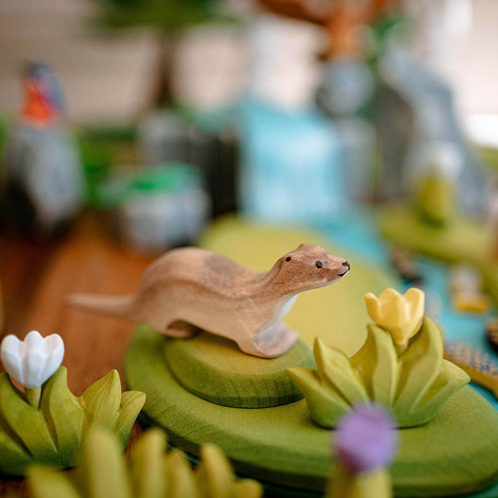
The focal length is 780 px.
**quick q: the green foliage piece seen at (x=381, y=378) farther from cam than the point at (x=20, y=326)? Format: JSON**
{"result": false}

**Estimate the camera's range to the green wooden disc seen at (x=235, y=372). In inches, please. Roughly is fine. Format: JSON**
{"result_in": 11}

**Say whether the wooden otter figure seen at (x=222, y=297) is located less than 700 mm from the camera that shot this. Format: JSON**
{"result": true}

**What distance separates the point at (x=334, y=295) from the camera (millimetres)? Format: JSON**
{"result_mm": 364}

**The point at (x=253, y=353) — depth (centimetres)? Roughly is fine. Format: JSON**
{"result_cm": 30}

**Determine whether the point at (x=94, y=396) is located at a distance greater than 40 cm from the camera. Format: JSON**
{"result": false}

